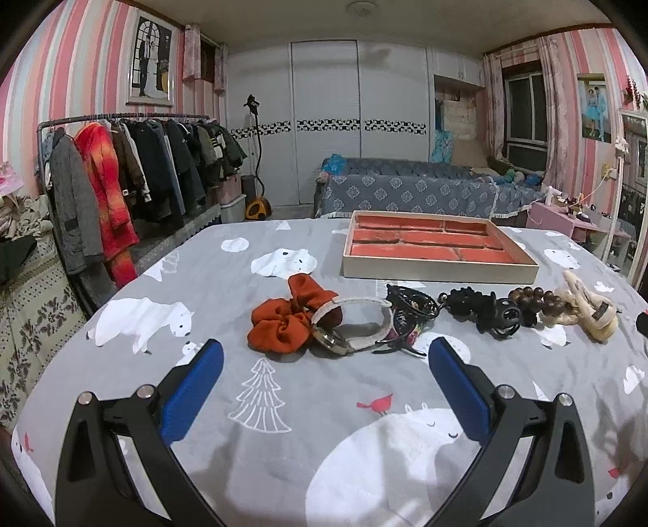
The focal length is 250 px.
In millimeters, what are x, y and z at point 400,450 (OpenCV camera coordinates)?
(55, 133, 138)

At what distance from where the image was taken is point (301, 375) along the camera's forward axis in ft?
0.69

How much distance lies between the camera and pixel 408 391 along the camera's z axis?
0.19 meters

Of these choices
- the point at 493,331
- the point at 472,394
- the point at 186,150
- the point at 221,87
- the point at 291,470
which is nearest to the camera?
the point at 472,394

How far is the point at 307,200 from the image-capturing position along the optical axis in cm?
358.6

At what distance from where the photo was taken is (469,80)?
248.1cm

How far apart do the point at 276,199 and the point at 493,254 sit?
347.8cm

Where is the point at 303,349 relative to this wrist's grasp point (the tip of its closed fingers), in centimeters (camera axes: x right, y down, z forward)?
(-2.1, 4.9, 11.0)

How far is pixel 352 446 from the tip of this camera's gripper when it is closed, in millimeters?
99

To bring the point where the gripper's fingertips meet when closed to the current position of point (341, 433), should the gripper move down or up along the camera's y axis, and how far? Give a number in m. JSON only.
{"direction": "down", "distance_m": 0.091}

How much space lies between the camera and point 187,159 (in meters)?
1.51

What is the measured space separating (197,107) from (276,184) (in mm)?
1629

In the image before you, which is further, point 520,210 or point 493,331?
point 520,210

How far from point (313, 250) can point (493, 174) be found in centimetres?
331.5

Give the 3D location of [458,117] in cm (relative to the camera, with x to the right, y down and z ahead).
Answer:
(204.4, -227.2, 290.3)

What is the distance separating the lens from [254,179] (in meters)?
3.10

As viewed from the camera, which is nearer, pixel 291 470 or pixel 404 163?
pixel 291 470

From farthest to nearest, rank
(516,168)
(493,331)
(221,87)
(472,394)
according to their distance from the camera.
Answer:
(221,87), (516,168), (493,331), (472,394)

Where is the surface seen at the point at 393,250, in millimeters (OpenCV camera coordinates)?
(123, -28, 437)

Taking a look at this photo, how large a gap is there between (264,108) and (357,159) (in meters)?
1.54

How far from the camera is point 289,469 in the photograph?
129 mm

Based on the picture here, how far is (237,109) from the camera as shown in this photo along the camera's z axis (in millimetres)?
2953

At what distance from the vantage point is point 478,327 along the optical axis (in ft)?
0.80

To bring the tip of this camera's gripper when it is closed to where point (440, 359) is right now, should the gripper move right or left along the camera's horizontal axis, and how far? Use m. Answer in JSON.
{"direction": "right", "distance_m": 0.049}

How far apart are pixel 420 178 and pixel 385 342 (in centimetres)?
155.4

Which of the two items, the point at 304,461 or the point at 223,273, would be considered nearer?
the point at 304,461

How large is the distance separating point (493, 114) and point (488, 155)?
667 mm
